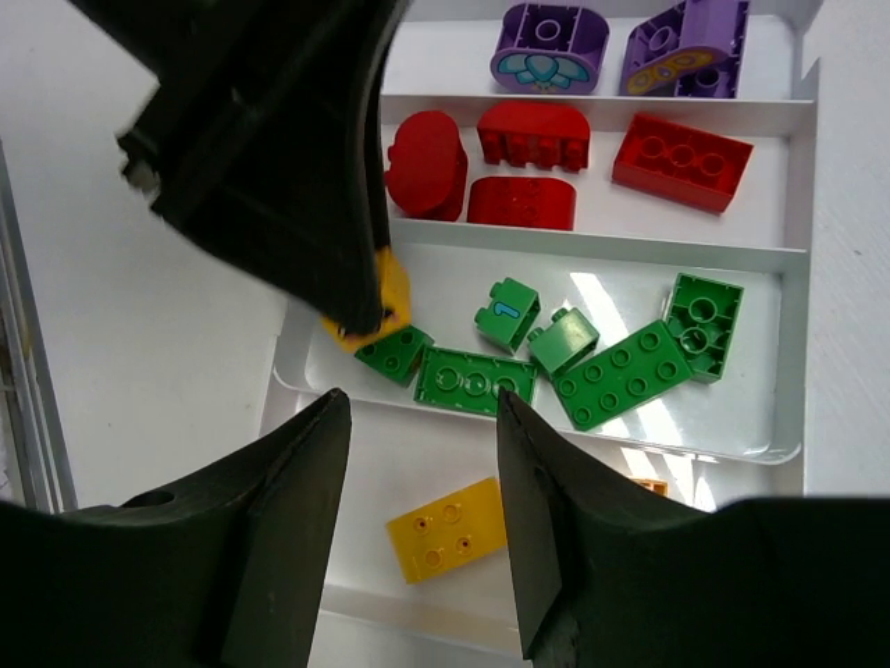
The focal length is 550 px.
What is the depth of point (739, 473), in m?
0.27
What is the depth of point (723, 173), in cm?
28.4
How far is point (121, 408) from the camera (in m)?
0.36
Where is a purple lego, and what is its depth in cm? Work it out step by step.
Location: (551, 48)
Opposite edges: (498, 45), (602, 54)
Size in the image = sqrt((602 - 498)**2 + (54 - 45)**2) = 104 px
Real size ~ 6.1 cm
Distance from the camera = focal length * real size / size in the image = 550 * 6.1 / 104 = 32.3 cm
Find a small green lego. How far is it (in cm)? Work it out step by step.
Location: (558, 348)
Opposite edges: (537, 361), (587, 321)
Size in the image = sqrt((587 - 537)**2 + (361 - 321)**2) = 64 px
Real size ~ 3.2 cm
Distance from the camera = focal length * real size / size in the image = 550 * 3.2 / 64 = 27.5 cm
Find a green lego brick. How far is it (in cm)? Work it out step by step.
Location: (641, 368)
Opposite edges: (564, 408), (678, 346)
Size in the image = sqrt((678 - 564)**2 + (408 - 346)**2) = 130 px
Real size ~ 6.4 cm
Distance from the camera = focal length * real size / size in the image = 550 * 6.4 / 130 = 27.1 cm
